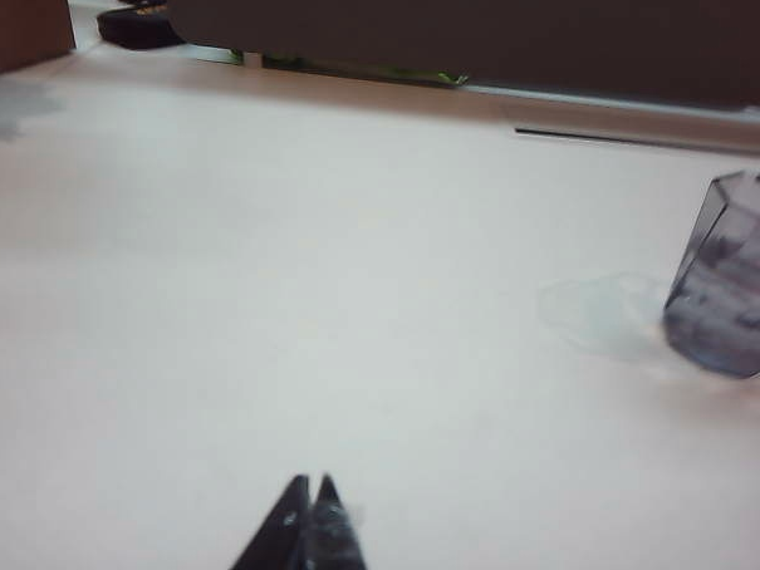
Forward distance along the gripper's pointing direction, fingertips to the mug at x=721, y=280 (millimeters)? 213
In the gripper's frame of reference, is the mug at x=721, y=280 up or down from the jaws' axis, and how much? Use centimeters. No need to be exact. down 8
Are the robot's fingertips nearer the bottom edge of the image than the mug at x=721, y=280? yes
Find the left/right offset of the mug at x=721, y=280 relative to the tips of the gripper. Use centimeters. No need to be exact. right 20
